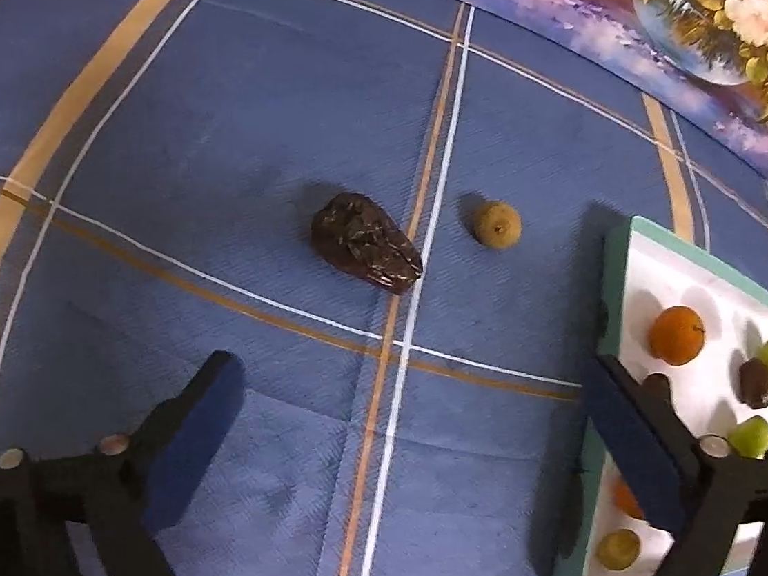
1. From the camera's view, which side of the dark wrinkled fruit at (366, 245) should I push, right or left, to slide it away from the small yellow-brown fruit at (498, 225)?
right
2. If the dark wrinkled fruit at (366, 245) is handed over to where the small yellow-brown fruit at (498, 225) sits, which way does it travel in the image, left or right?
right
